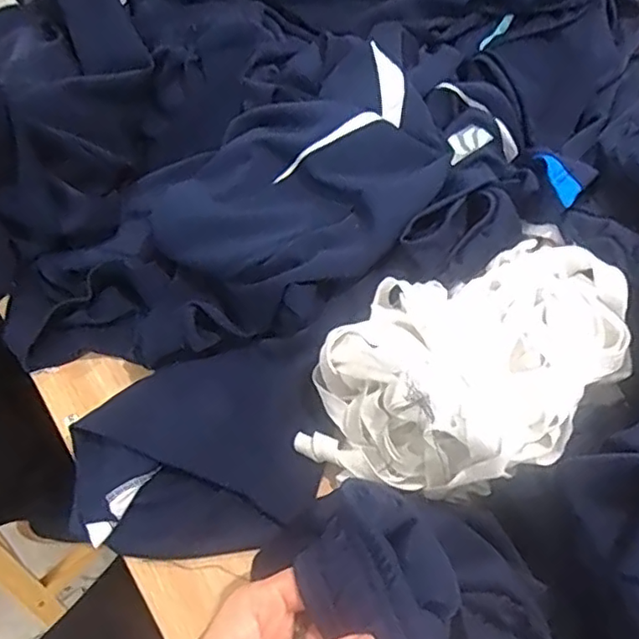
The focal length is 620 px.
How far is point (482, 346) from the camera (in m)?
0.419
